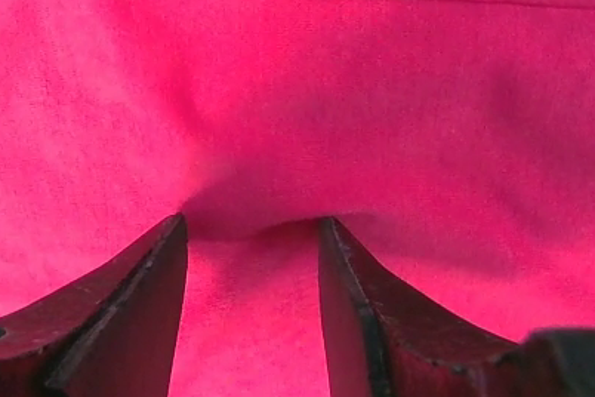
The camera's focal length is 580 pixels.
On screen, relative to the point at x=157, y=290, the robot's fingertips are higher.
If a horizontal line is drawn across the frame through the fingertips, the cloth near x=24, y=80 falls above it.
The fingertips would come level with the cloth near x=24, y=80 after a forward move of 2 centimeters.
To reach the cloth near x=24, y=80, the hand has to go left.
